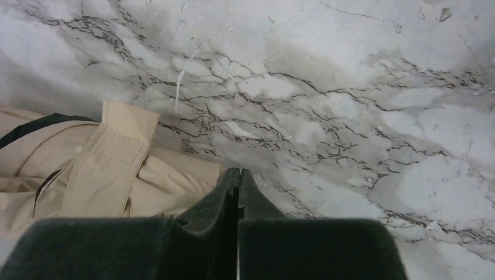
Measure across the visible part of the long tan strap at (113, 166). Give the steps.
Actual size: about 3.0 cm
Edge pixels: (79, 152), (135, 175)
Size in the image = sqrt((135 - 79)^2 + (175 - 152)^2) = 61 px
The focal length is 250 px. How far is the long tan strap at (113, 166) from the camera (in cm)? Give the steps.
Distance from the camera = focal length * actual size / size in the image = 250 * 3.0 / 61 = 12.3 cm
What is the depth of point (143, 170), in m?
0.13
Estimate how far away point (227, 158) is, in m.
0.17
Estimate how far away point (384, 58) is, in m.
0.15
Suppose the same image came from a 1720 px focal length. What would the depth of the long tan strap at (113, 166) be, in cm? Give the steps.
Distance from the camera = focal length * actual size / size in the image = 1720 * 3.0 / 61 = 84.6 cm
